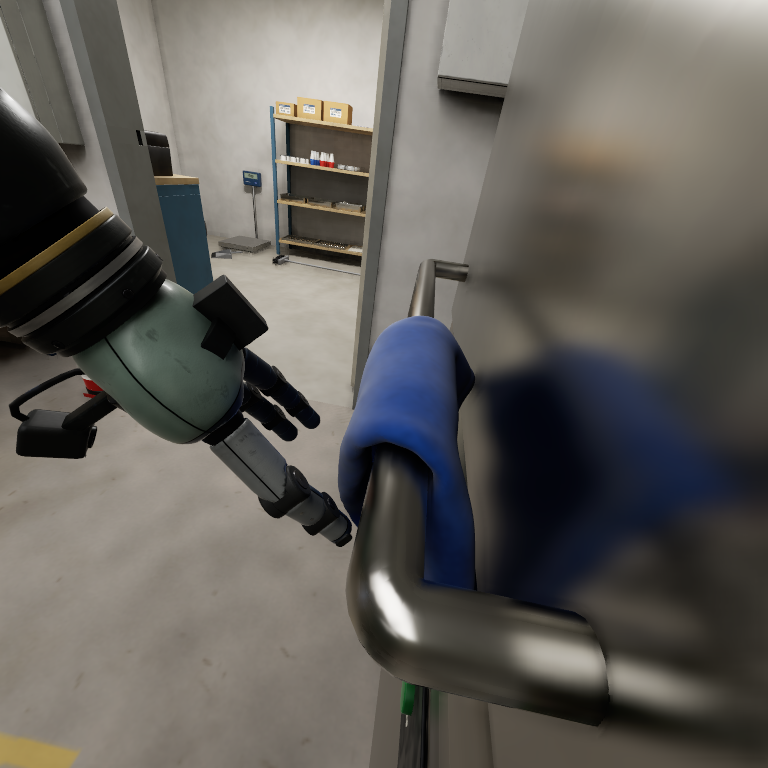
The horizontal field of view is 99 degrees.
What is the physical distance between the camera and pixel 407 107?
1.058 m

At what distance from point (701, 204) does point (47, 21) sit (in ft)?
6.263

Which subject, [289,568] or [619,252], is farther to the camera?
[289,568]

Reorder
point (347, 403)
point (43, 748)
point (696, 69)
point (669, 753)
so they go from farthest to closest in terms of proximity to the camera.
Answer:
point (347, 403) → point (43, 748) → point (696, 69) → point (669, 753)

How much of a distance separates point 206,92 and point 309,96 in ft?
4.046

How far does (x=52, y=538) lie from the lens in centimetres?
100.1

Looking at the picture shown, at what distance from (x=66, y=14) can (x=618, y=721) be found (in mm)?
1918

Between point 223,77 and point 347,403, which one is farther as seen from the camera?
point 223,77

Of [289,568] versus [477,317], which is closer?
[477,317]

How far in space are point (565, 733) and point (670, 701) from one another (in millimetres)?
48

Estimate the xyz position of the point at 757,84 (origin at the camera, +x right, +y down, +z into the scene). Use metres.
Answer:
(0.085, -0.068, 0.074)

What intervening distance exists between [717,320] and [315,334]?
2436 mm

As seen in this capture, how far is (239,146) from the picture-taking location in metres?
4.034

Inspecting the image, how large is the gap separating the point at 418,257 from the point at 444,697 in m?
1.284

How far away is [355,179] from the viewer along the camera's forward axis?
13.262 feet

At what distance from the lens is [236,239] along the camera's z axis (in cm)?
427.1

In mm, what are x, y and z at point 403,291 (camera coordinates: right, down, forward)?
(82, -387, 1371)

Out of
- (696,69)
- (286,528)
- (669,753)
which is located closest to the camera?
(669,753)

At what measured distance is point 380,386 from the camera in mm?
168

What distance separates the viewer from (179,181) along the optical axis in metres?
1.705

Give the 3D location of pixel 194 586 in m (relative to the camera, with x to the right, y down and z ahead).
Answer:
(-0.544, 0.581, 0.941)

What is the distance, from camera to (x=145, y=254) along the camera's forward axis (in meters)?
0.133

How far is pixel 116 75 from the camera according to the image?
1198 mm
